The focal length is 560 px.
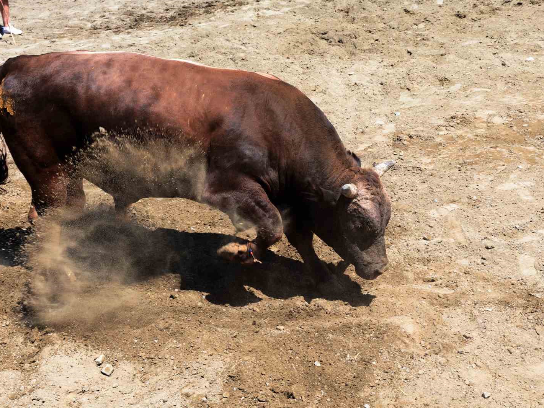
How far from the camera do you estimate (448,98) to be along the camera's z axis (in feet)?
26.8

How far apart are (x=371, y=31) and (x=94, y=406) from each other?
8082 millimetres

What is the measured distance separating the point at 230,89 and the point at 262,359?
2321 millimetres

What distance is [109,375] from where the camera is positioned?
430 centimetres

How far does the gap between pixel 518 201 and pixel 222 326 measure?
3570mm

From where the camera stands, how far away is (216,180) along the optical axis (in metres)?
4.89

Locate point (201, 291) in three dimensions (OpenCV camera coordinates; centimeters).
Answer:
(-67, 82, 528)

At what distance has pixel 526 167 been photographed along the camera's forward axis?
21.5 ft

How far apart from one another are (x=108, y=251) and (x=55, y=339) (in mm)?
1323

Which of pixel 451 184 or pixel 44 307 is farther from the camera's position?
pixel 451 184

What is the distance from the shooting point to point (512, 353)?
4382 millimetres

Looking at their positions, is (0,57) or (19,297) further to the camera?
(0,57)

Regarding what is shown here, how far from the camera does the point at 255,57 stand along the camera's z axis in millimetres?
9347

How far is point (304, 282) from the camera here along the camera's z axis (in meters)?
5.38

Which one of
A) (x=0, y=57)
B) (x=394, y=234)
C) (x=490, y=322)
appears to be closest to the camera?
(x=490, y=322)

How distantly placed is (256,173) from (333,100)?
155 inches

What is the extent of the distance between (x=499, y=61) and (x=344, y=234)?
18.0 feet

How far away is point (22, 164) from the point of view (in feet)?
16.8

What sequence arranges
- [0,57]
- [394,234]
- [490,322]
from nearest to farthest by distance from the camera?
[490,322] < [394,234] < [0,57]

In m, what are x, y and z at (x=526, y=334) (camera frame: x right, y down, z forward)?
(2.08, 1.07, 4.53)

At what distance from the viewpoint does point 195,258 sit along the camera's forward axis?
18.8 ft

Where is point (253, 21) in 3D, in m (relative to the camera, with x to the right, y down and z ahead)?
(-0.35, -3.42, 10.46)

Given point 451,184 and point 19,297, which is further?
point 451,184
